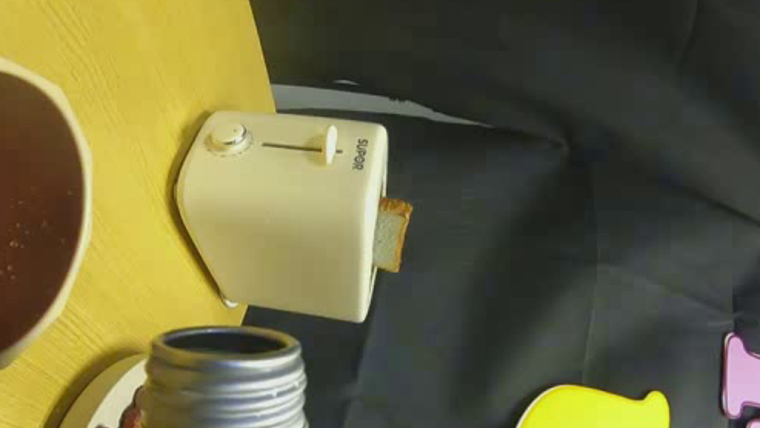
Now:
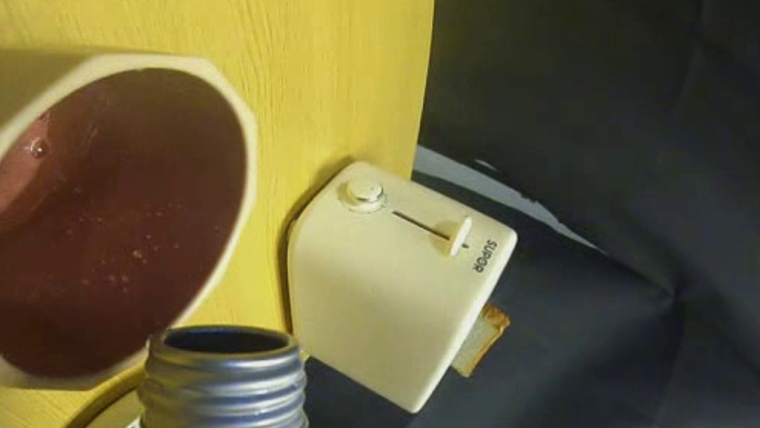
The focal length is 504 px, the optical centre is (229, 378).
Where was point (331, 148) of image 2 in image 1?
[185, 108]
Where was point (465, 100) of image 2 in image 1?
[300, 30]
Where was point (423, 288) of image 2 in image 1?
[317, 203]
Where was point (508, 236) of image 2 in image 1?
[377, 131]
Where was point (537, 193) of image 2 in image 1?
[402, 92]
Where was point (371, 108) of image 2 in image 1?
[211, 62]
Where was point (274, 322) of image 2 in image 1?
[198, 281]
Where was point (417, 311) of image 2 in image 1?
[321, 226]
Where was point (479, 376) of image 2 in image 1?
[409, 268]
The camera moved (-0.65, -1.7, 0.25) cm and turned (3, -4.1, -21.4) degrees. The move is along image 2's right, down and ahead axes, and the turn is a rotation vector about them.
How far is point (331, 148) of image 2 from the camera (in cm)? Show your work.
Match in image 1: (185, 108)
Lens distortion: too large to triangulate
Depth ≈ 34.2 cm
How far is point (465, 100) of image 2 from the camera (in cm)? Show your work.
Match in image 1: (300, 30)
Lens distortion: too large to triangulate
Depth ≈ 67.8 cm
